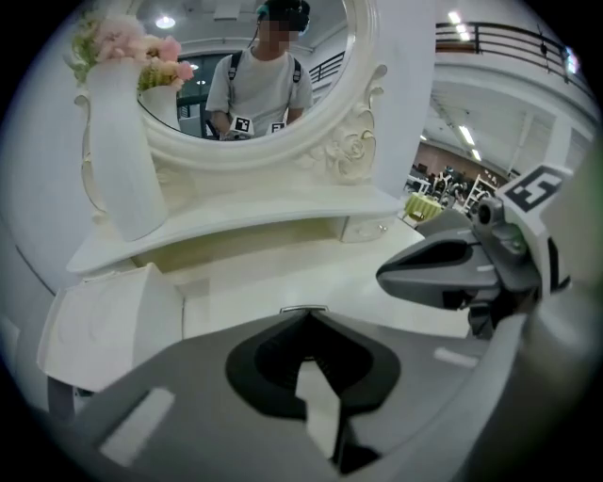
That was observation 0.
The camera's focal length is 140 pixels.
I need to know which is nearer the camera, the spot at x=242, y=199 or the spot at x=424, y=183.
Looks like the spot at x=242, y=199.
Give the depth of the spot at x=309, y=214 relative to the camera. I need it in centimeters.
The depth is 22.5 cm.
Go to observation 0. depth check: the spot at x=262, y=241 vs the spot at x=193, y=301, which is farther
The more distant is the spot at x=262, y=241.
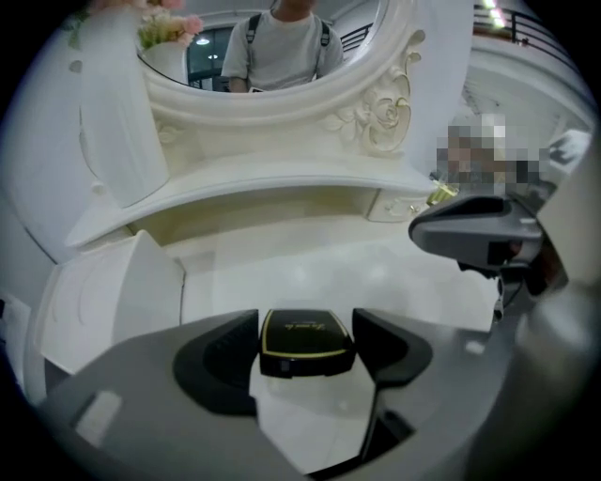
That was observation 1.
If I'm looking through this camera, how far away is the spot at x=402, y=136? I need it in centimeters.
It's about 25.0 cm away.
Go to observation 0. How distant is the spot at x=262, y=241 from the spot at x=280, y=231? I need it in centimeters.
Approximately 5.1 cm.
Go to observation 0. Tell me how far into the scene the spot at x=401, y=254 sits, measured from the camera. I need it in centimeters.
Roughly 13.8 cm.
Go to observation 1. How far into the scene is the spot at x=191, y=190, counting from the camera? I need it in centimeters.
It's about 13.0 cm away.
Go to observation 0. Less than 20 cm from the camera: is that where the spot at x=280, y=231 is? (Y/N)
N
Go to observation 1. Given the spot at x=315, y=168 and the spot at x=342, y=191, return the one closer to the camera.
The spot at x=315, y=168 is the nearer one.
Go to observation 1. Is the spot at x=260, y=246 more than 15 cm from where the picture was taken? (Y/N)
Y
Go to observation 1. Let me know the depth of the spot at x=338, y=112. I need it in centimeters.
19.8 cm from the camera.
